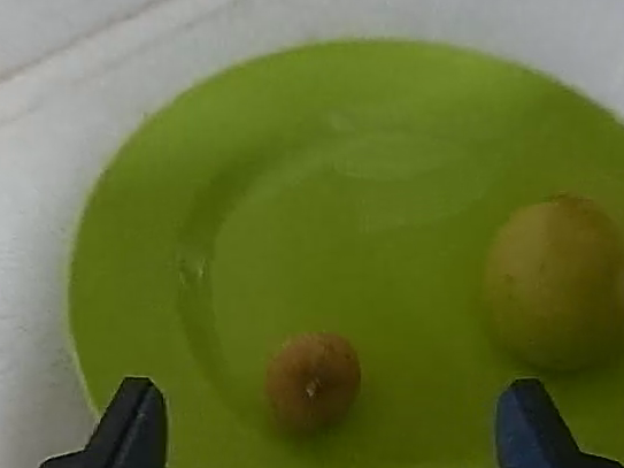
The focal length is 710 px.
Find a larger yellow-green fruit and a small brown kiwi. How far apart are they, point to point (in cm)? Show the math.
Larger yellow-green fruit: pixel (555, 284), depth: about 18.7 cm
Small brown kiwi: pixel (314, 382), depth: about 18.1 cm
Offset in the image plane: about 7.0 cm
Depth offset = 18.7 - 18.1 = 0.6 cm
Distance = sqrt(offset in the image plane^2 + depth offset^2) = sqrt(7.0^2 + 0.6^2) = 7.0 cm
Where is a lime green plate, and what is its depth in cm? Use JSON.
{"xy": [398, 146], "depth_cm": 27.4}
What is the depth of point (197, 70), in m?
0.31
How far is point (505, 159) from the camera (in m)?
0.27
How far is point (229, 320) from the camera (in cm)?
21.7
